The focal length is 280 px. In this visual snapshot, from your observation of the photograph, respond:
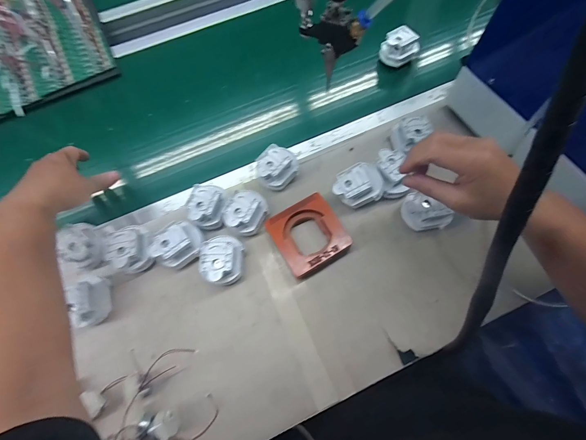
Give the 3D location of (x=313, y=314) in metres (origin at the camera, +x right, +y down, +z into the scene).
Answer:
(0.029, 0.136, 0.399)

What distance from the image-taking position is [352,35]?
0.807ft

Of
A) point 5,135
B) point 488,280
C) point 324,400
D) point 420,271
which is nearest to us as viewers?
point 488,280

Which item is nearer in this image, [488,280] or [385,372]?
[488,280]

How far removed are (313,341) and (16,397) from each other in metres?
0.298

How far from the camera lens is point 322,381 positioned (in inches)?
14.42

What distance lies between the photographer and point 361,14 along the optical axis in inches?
8.98

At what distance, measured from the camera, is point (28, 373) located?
0.218 m

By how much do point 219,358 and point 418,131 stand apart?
450 millimetres

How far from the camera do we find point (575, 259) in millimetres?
274

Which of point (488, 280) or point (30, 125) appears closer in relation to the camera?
point (488, 280)

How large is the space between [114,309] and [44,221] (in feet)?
0.556

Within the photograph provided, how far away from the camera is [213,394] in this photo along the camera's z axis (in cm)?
35.7

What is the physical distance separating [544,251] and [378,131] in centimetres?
28.4

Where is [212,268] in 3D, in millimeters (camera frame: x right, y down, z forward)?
(-110, 66, 380)

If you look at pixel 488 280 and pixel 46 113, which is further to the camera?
pixel 46 113

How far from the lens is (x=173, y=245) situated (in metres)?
0.394

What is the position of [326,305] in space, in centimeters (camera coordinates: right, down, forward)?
(4.9, 12.4, 40.4)

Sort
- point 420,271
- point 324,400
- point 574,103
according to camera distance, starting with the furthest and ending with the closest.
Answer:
1. point 420,271
2. point 324,400
3. point 574,103

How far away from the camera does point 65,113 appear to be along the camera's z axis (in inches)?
25.64

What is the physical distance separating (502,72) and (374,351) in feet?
1.363

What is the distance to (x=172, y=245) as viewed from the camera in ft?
1.293

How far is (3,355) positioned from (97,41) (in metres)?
0.638
